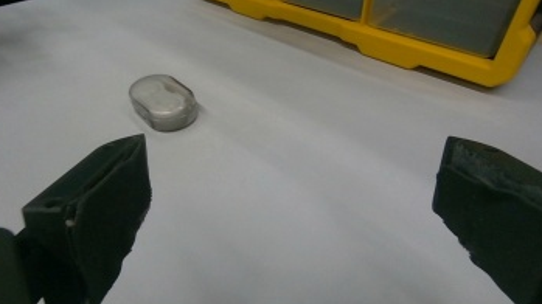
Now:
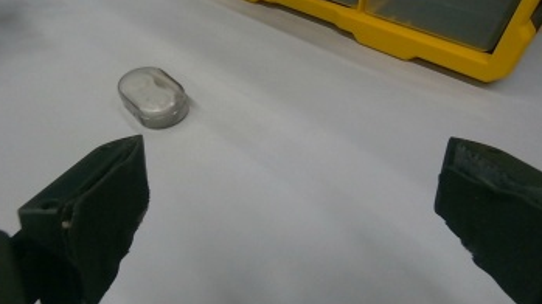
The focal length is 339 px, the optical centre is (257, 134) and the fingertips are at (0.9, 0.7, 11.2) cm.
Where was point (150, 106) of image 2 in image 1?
[161, 109]
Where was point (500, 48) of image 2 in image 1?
[502, 53]
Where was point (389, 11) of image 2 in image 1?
[391, 24]
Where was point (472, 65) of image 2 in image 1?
[475, 71]
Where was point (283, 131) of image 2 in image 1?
[290, 133]
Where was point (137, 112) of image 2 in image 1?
[147, 115]
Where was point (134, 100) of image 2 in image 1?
[145, 103]
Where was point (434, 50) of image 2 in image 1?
[436, 57]
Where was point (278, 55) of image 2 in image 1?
[285, 65]
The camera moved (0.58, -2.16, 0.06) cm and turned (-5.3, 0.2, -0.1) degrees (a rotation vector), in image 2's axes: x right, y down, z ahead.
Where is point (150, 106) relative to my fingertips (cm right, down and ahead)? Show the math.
Same point in image 1: (161, 109)
Lens distortion: small
Corrected for the turn = (161, 109) rotated by (5.3, -0.2, 0.1) degrees = (159, 77)
Parallax in y = 77 − 106 = -29 px
Pixels from centre = 77 − 134 = -57 px
Depth = (focal length × move down − pixels from centre × move ahead) / parallax = (339 × (-2.16) − (-57) × 0.06) / (-29) = (-732.24 − (-3.42)) / (-29) = -728.82 / (-29) = 25.1 cm
Right of the camera = (x − centre x) × depth / focal length = (150 − 257) × 25.1 / 339 = -7.9 cm
Down from the camera = (y − centre y) × depth / focal length = (106 − 134) × 25.1 / 339 = -2.1 cm
From the fingertips = (right, down, depth) − fingertips = (-7.9, -2.1, 25.1) − (0.9, 0.7, 11.2) = (-8.8, -2.8, 13.9) cm
Would closing now pinch that exact spot? no
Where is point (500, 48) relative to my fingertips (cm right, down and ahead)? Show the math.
Same point in image 1: (502, 53)
Lens distortion: small
Corrected for the turn = (502, 53) rotated by (5.3, -0.2, 0.1) degrees = (507, 20)
Parallax in y = 20 − 48 = -28 px
Pixels from centre = 20 − 134 = -114 px
Depth = (focal length × move down − pixels from centre × move ahead) / parallax = (339 × (-2.16) − (-114) × 0.06) / (-28) = (-732.24 − (-6.84)) / (-28) = -725.4 / (-28) = 25.9 cm
Right of the camera ≈ 18.8 cm
Down from the camera ≈ -6.6 cm
From the fingertips = (right, down, depth) − fingertips = (18.8, -6.6, 25.9) − (0.9, 0.7, 11.2) = (17.9, -7.3, 14.7) cm
Would closing now pinch that exact spot? no
